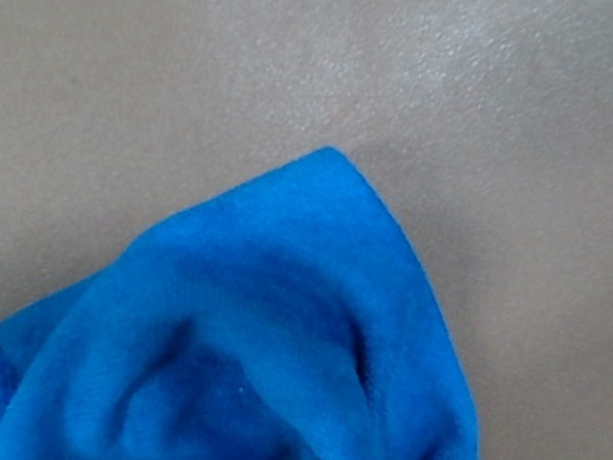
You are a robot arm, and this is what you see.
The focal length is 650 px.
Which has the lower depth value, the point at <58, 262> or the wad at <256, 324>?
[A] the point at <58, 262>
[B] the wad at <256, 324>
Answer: [B]
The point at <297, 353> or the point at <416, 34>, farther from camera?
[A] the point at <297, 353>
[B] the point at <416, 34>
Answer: [B]
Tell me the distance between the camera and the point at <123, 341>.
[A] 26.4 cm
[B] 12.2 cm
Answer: [B]
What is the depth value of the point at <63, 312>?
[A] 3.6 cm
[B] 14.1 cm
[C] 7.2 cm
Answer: [B]
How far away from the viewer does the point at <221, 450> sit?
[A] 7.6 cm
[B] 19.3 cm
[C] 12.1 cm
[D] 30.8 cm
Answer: [C]
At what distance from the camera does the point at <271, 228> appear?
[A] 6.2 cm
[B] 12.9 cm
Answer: [B]
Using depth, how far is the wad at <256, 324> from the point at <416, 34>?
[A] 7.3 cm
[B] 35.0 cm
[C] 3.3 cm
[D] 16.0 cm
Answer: [A]
